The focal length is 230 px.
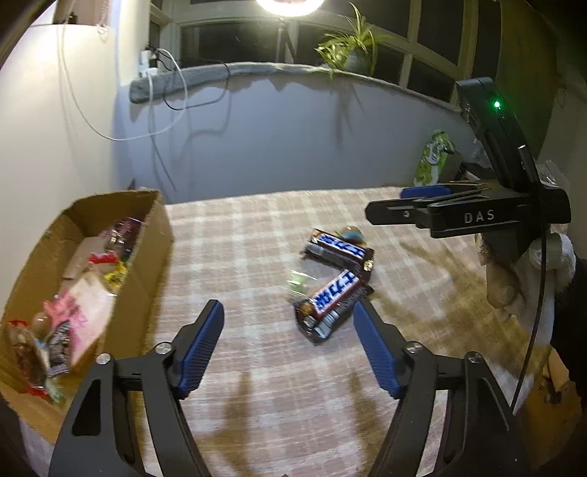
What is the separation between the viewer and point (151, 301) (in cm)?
17.9

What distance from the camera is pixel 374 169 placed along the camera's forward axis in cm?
82.3

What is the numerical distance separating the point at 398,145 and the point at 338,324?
835mm

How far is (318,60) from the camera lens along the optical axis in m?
1.029

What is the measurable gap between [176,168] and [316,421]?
2.427 feet

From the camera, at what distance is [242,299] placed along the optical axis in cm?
20.1

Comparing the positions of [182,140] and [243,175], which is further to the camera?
[243,175]

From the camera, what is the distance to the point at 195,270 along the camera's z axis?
21.7 cm

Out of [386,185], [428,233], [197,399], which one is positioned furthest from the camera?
[386,185]

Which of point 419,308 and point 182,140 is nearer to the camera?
point 419,308

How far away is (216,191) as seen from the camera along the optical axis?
73.6cm

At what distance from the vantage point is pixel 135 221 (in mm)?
214

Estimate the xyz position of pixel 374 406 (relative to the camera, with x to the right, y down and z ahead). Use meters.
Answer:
(0.066, 0.126, 0.133)

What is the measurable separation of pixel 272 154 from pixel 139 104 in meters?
0.462

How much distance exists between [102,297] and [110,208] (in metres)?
0.131

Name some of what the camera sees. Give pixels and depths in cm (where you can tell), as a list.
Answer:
- open cardboard box [146,235]: 16.9 cm
- round tan snack [351,232]: 23.7 cm
- table [257,366]: 15.7 cm
- green packet [432,156]: 74.5 cm
- potted plant [348,51]
- small green wrapped sweet [296,284]: 20.6 cm

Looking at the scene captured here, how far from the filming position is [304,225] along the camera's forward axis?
28.3 centimetres

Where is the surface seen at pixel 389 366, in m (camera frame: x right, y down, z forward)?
(0.035, 0.042, 0.065)
